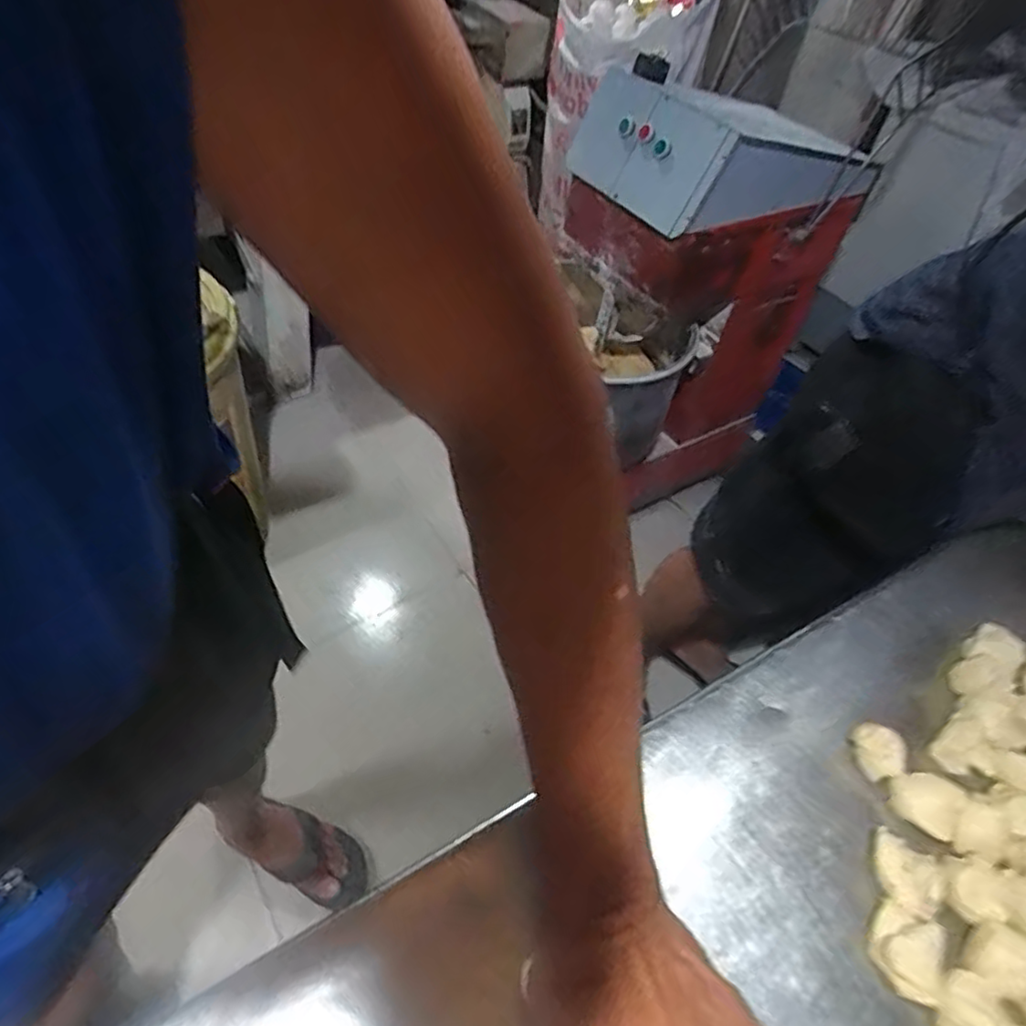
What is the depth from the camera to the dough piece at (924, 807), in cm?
37.6
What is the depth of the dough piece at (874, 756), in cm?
38.9
